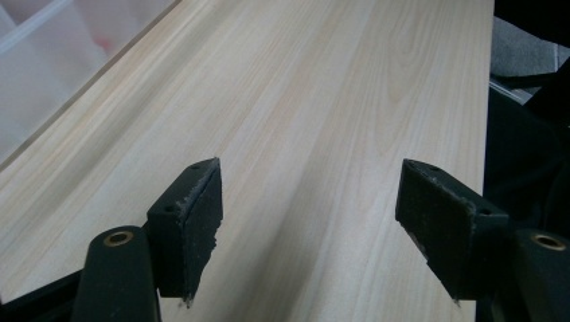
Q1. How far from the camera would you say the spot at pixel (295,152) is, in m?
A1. 0.162 m

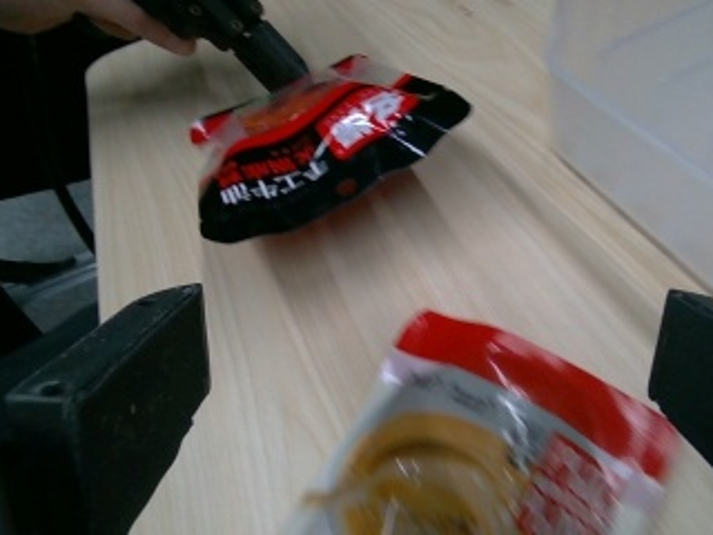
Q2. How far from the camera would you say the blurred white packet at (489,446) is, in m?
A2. 0.137 m

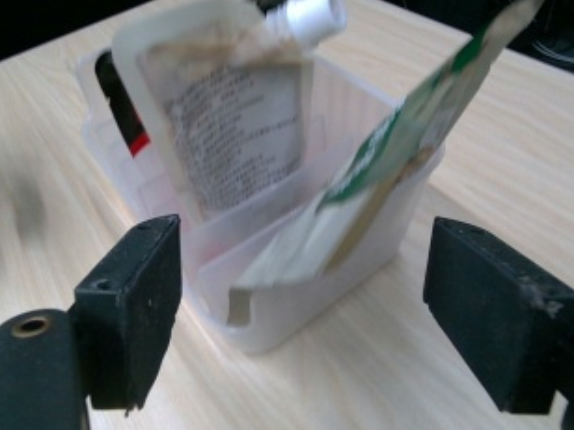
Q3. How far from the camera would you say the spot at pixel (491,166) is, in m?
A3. 0.312 m

